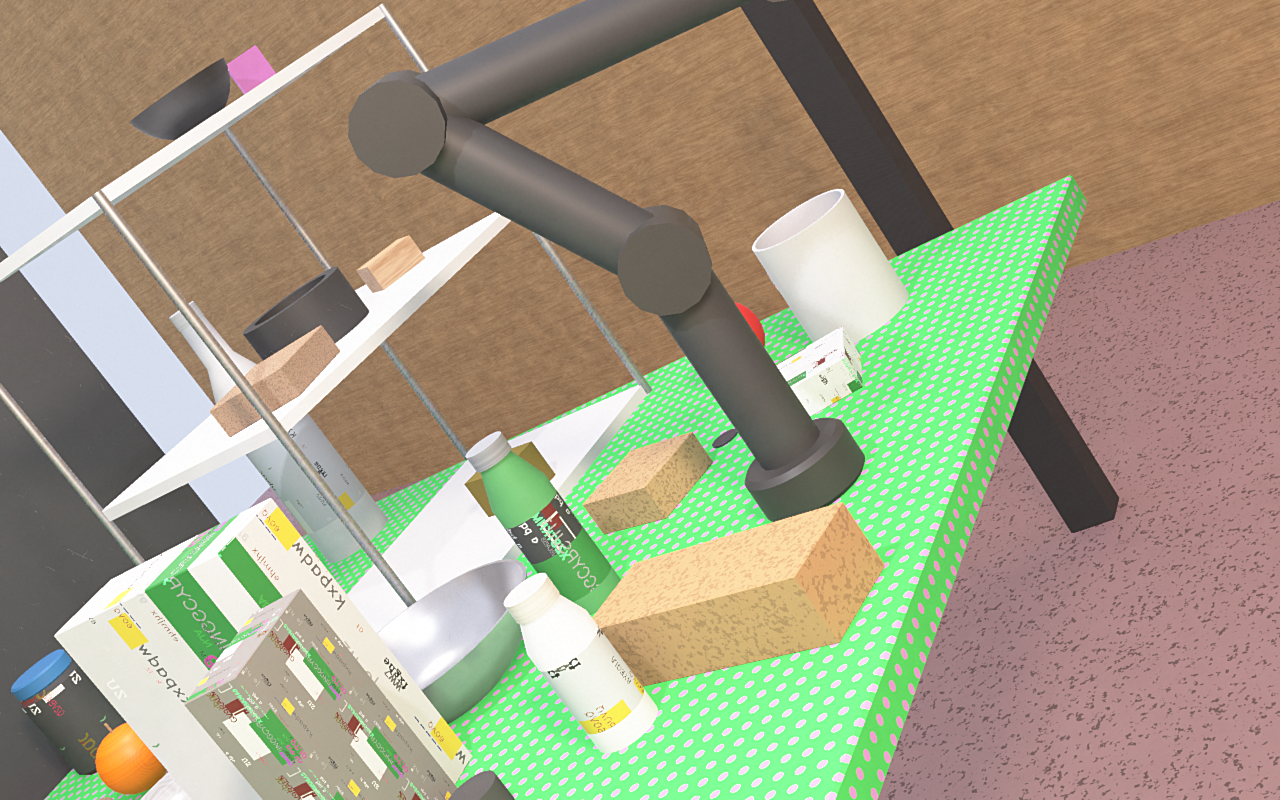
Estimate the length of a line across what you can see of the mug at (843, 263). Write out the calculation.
Real size: about 8.6 cm
Endpoints: (786, 300), (876, 243)
Apparent size = sqrt((876 - 786)^2 + (300 - 243)^2) = 107 px
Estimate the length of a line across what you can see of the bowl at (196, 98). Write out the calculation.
Real size: about 8.0 cm
Endpoints: (145, 133), (229, 77)
Apparent size = sqrt((229 - 145)^2 + (133 - 77)^2) = 101 px
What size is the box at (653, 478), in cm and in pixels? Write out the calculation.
Real size: about 10.4 cm
Endpoints: (604, 533), (693, 434)
Apparent size = sqrt((693 - 604)^2 + (533 - 434)^2) = 133 px
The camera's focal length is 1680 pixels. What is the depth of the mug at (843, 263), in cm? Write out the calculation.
Distance = focal length * real size / apparent size = 1680 * 8.6 / 107 = 135.0 cm
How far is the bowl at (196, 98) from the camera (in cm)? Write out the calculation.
Distance = focal length * real size / apparent size = 1680 * 8.0 / 101 = 133.1 cm
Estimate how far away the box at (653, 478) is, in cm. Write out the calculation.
Distance = focal length * real size / apparent size = 1680 * 10.4 / 133 = 131.4 cm
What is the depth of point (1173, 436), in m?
2.895
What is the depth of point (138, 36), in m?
5.301
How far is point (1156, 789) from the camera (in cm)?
212.5
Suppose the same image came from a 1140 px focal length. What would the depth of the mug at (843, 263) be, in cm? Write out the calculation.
Distance = focal length * real size / apparent size = 1140 * 8.6 / 107 = 91.6 cm
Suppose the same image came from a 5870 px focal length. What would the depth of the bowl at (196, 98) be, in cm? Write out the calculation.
Distance = focal length * real size / apparent size = 5870 * 8.0 / 101 = 465.0 cm
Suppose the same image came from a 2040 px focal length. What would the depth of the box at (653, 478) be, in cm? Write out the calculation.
Distance = focal length * real size / apparent size = 2040 * 10.4 / 133 = 159.5 cm
